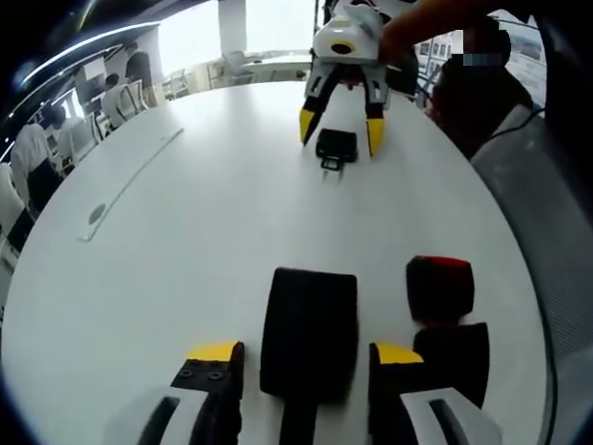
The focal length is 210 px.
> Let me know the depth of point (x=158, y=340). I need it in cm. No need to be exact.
Point (x=158, y=340) sits about 11 centimeters away.
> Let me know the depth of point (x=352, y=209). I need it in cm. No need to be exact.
Point (x=352, y=209) sits about 20 centimeters away.
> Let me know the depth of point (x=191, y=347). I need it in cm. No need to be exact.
Point (x=191, y=347) sits about 11 centimeters away.
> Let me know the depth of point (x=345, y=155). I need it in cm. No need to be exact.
Point (x=345, y=155) sits about 24 centimeters away.
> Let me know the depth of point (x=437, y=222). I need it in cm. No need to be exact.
Point (x=437, y=222) sits about 18 centimeters away.
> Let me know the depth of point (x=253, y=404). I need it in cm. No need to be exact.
Point (x=253, y=404) sits about 9 centimeters away.
